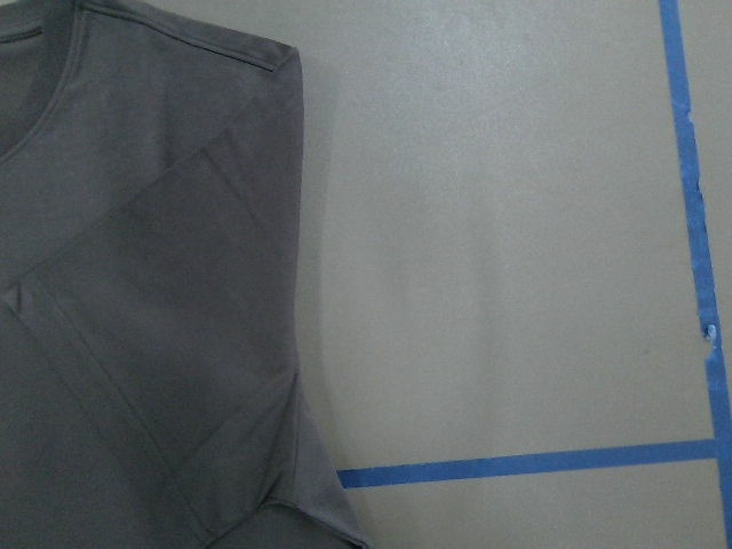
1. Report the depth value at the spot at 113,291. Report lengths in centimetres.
29.0 centimetres.
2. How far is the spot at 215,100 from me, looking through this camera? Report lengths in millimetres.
295 millimetres.
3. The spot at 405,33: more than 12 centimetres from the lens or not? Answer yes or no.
Yes.
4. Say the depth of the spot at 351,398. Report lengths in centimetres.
28.1 centimetres.
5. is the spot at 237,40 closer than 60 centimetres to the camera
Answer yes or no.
Yes.
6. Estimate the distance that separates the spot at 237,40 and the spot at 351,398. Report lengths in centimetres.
20.8 centimetres.
